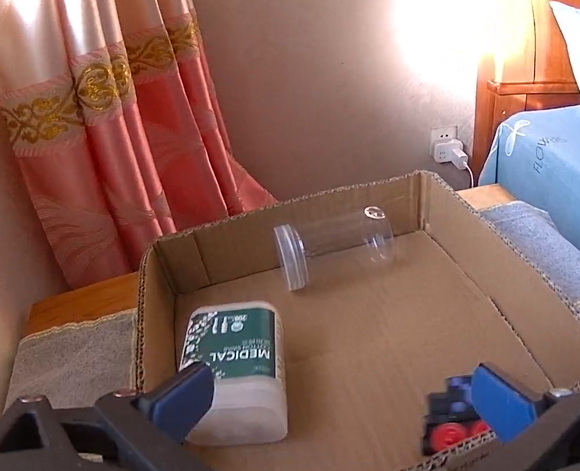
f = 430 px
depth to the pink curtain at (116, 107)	42.8 cm
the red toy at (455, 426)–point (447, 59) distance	109.5 cm
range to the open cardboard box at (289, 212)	36.2 cm
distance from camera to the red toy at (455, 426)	19.9 cm
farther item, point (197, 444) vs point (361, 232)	point (361, 232)
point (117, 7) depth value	50.1 cm
